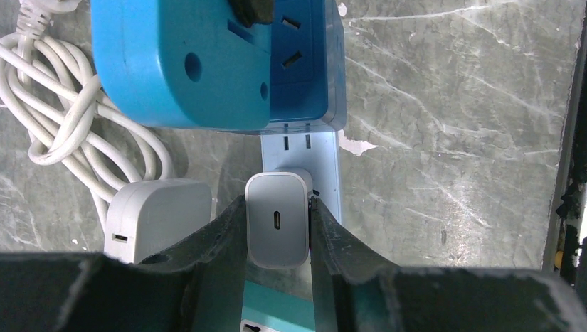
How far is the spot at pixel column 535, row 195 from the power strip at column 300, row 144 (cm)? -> 14.0
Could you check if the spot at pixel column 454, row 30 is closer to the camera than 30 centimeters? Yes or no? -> Yes
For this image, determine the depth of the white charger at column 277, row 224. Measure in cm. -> 13.2
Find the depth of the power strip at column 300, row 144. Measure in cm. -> 17.4
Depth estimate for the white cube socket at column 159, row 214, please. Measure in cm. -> 14.5
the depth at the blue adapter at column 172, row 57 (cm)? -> 5.8
